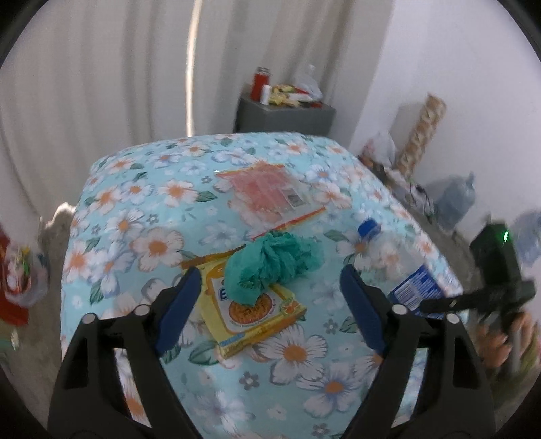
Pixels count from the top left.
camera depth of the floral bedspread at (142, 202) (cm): 26.0
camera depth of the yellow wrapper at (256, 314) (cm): 18.0
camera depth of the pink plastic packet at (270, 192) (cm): 31.9
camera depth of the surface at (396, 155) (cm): 141.2
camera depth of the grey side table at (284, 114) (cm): 95.0
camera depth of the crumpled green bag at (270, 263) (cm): 19.0
